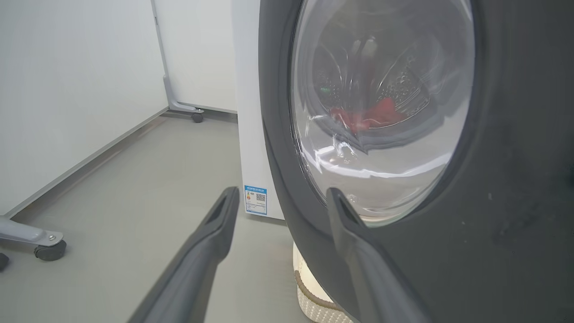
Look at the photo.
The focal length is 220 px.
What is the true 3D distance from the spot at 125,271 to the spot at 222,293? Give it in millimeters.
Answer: It comes to 240 mm.
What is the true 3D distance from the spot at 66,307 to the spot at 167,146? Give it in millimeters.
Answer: It comes to 634 mm.
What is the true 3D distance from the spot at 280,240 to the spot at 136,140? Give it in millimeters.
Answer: It comes to 812 mm.
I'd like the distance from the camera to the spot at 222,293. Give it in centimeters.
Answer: It's 48.0 cm away.
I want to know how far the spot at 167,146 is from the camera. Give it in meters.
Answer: 0.936 m from the camera.
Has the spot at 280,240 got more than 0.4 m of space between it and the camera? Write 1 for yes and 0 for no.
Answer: 1
